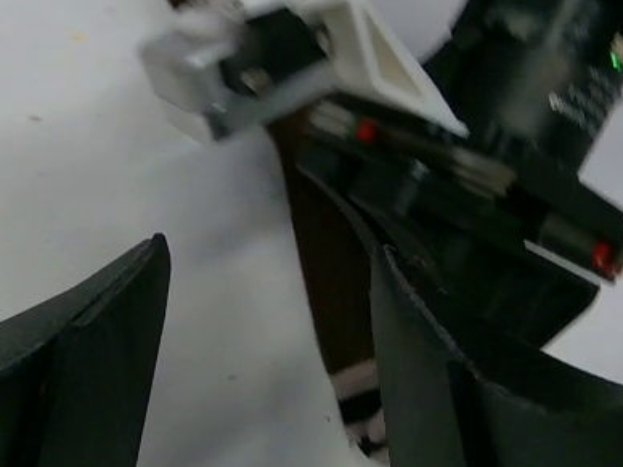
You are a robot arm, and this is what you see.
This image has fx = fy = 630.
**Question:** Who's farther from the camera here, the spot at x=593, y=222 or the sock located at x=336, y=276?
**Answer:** the sock located at x=336, y=276

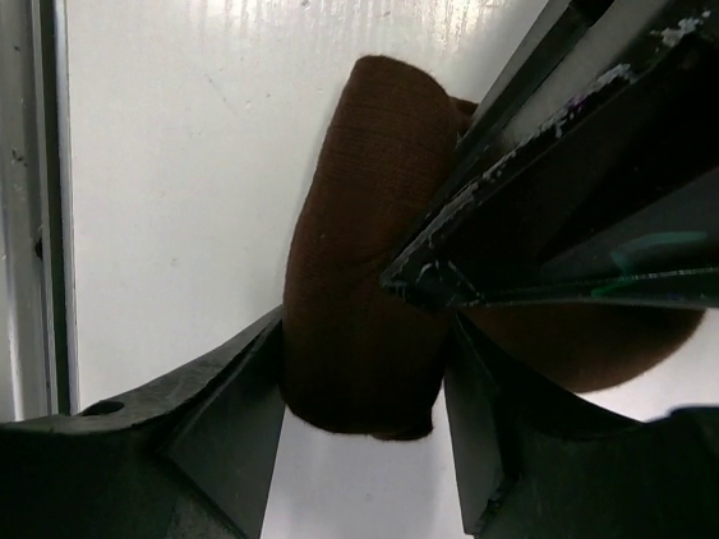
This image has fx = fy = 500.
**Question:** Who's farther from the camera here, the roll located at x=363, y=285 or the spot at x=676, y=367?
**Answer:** the spot at x=676, y=367

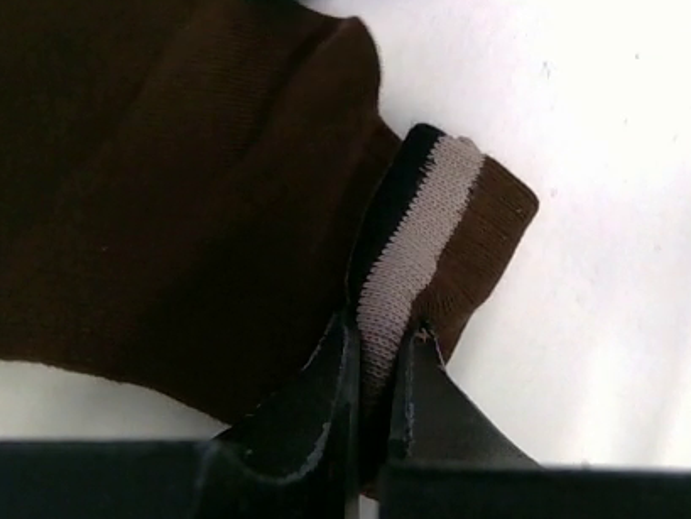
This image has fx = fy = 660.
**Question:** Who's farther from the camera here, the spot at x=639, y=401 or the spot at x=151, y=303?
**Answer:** the spot at x=639, y=401

